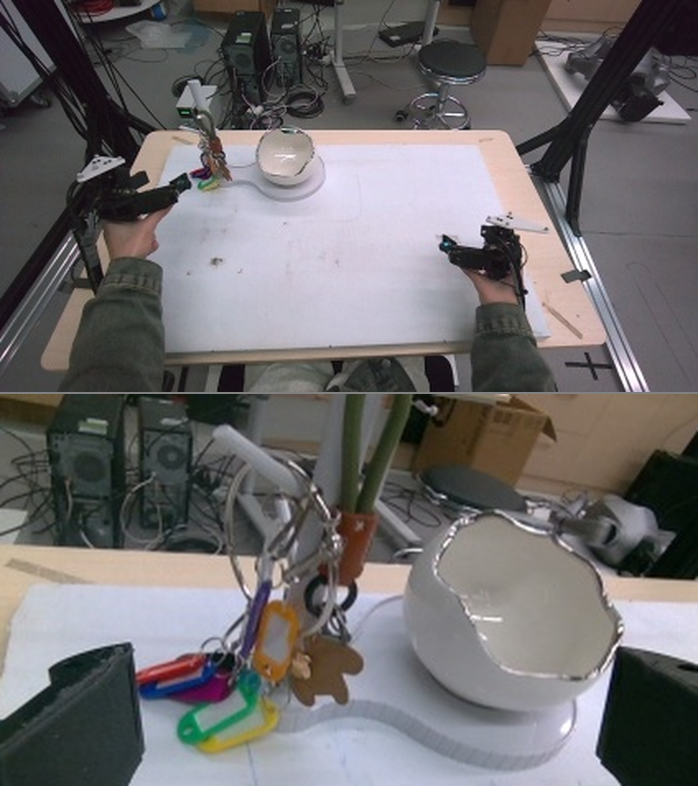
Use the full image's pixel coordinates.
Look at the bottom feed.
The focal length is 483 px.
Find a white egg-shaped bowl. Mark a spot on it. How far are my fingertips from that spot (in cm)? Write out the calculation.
Where the fingertips would meet: at (362, 669), depth: about 11.4 cm
White egg-shaped bowl: at (515, 609), depth: about 36.5 cm
Ahead = object depth - fingertip depth = 36.5 - 11.4 = 25.1 cm
Right of the fingertips: about 13.8 cm
Down from the fingertips: about -2.9 cm
Total distance = sqrt(ahead^2 + right^2 + down^2) = sqrt(25.1^2 + 13.8^2 + (-2.9)^2) = 28.8 cm
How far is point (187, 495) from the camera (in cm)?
158.9
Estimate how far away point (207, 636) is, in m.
0.34
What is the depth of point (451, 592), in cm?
27.7
